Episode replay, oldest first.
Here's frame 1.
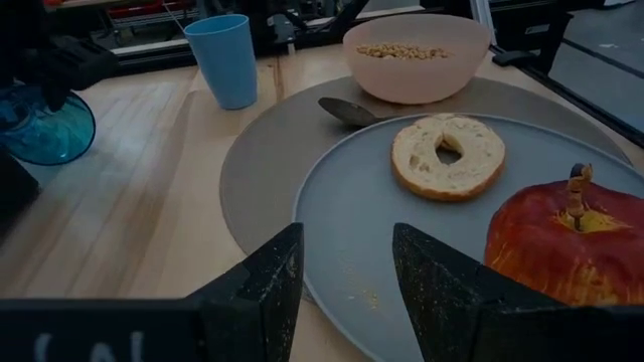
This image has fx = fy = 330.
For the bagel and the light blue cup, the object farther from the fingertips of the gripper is the light blue cup.
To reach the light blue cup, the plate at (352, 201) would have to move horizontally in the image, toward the left.
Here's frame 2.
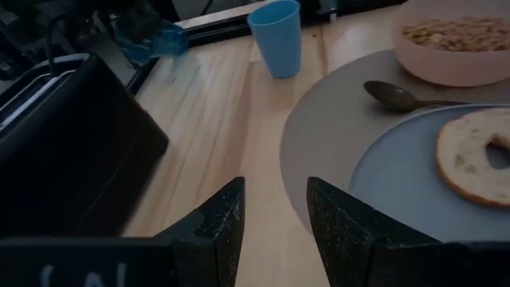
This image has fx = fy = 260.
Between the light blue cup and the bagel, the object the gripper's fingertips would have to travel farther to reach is the light blue cup.
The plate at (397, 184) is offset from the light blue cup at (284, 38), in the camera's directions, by 0.101m right, 0.193m down and 0.114m back.
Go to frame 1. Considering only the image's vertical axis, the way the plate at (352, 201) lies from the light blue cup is down.
